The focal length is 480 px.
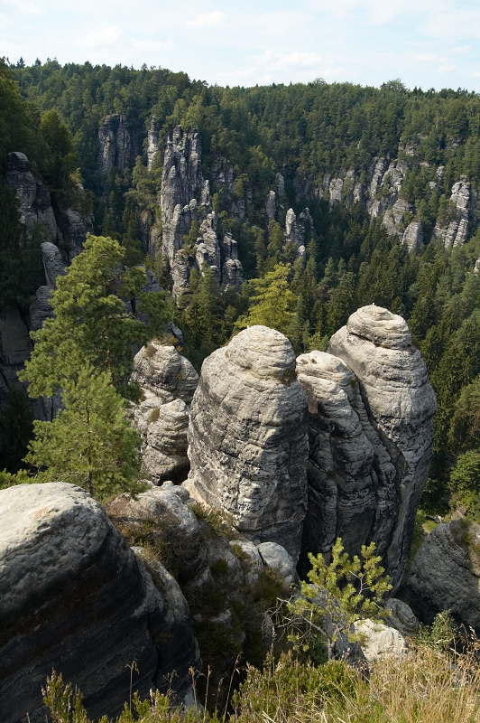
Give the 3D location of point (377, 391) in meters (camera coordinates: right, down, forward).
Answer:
(5.79, 1.27, 20.39)

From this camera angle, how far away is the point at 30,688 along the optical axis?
704 centimetres

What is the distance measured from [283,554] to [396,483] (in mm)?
7498

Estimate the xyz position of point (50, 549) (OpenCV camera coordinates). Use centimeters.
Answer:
(-284, 280, 724)

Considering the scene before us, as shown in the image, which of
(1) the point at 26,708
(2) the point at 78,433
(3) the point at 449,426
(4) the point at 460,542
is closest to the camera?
(1) the point at 26,708

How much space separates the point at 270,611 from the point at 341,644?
2.25 meters

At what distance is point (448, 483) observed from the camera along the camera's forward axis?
39.0 m

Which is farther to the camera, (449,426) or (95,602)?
(449,426)

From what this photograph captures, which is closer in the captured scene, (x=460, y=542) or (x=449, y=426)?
(x=460, y=542)

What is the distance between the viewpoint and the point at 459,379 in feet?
160

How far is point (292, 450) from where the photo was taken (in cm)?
1750

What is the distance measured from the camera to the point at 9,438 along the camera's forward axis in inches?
998

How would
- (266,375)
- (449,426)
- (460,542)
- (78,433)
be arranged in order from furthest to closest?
(449,426), (460,542), (266,375), (78,433)

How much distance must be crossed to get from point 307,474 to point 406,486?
196 inches

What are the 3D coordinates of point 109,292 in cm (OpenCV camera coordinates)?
(-527, -279, 1956)

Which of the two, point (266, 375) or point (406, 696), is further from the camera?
point (266, 375)

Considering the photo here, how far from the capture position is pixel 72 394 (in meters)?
13.1

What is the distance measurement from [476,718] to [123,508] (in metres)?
8.44

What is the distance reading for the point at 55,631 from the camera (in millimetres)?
7379

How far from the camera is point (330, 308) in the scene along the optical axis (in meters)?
66.2

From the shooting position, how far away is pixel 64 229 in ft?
133

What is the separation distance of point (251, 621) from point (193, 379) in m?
14.5

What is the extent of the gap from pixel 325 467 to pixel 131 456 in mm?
9335
